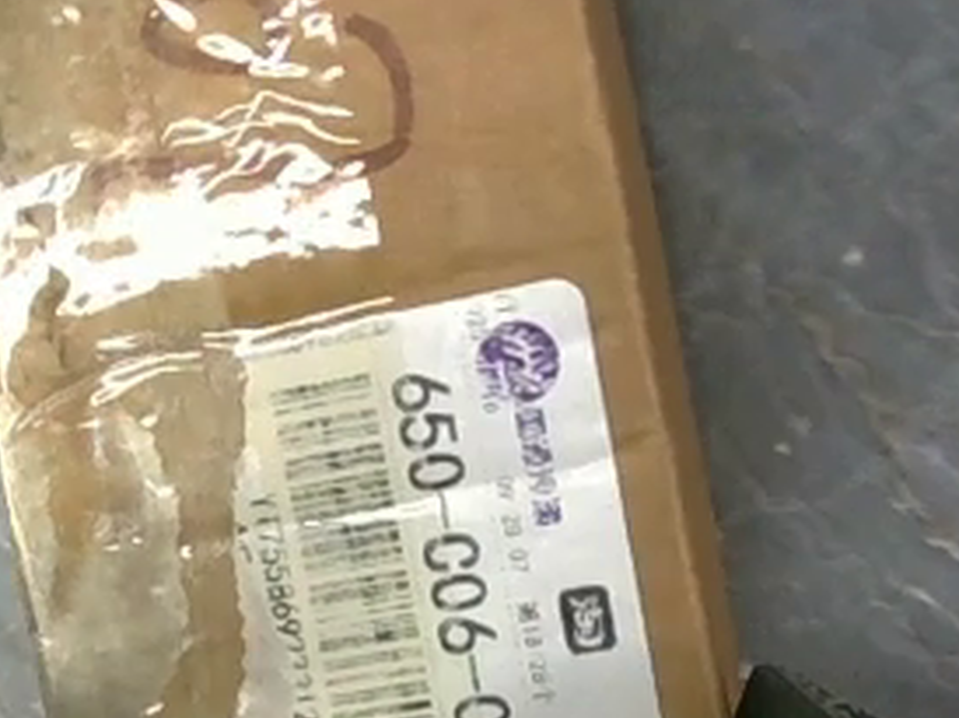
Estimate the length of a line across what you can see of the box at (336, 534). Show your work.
Real size ≈ 7.2 cm
Opposite edges: (29, 595), (698, 463)
Size in the image = √((698 − 29)² + (595 − 463)²) = 682 px
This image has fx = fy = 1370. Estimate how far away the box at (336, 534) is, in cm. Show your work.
Distance = focal length × real size ÷ size in the image = 1370 × 7.2 ÷ 682 = 14.5 cm
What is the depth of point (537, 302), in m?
0.14
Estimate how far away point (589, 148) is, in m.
0.13
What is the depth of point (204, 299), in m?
0.14
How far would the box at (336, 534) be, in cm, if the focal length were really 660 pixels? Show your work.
Distance = focal length × real size ÷ size in the image = 660 × 7.2 ÷ 682 = 7.0 cm
